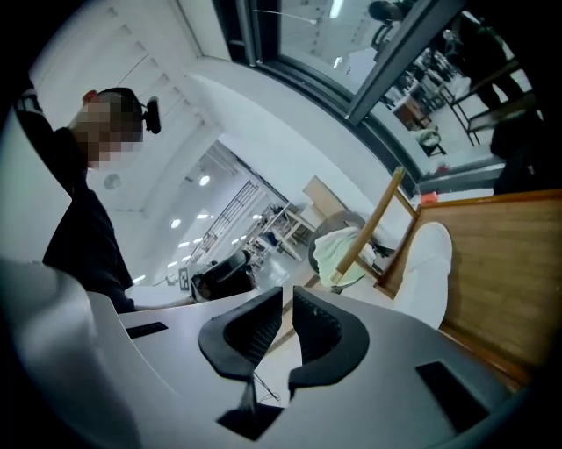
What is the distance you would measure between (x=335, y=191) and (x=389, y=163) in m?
0.42

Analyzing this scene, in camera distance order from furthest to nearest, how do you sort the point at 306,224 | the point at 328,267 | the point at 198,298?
the point at 306,224 → the point at 328,267 → the point at 198,298

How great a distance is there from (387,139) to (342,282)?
0.95 meters

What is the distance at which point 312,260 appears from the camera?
1.03 meters

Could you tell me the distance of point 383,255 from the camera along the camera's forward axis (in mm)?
1043

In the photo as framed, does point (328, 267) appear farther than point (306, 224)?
No

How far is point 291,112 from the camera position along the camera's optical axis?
63.9cm

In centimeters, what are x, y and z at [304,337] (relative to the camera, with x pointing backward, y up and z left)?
(-8.3, -8.9, -1.4)

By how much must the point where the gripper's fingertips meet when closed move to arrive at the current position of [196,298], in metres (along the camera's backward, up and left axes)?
(-0.113, -0.105, 0.179)

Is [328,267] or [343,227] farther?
[343,227]

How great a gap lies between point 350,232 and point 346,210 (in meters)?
0.24

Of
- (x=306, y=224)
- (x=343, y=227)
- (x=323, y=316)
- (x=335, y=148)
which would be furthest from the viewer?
(x=306, y=224)

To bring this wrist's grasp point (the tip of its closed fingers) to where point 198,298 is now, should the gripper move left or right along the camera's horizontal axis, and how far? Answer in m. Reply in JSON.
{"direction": "left", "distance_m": 0.169}

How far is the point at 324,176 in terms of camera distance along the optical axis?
88.6cm

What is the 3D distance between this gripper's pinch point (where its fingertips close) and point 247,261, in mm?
138

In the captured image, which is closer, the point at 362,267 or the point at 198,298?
the point at 198,298

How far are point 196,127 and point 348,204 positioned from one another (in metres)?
2.39

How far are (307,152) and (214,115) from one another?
5.236ft

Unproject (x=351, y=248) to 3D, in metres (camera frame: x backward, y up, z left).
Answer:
(-0.301, -0.064, -0.158)

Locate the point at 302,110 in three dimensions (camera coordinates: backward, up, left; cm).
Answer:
(-63.8, 65.9, -9.2)

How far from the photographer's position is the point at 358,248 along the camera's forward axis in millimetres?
293

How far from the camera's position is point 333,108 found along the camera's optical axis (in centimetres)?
60.6

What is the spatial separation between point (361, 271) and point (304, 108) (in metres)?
0.98

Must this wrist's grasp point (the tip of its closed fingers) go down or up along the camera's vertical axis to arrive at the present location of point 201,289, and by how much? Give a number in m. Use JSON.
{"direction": "down", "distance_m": 0.079}

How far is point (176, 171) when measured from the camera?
168.9 centimetres

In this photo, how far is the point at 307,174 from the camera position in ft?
3.60

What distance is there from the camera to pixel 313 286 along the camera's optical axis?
1.48m
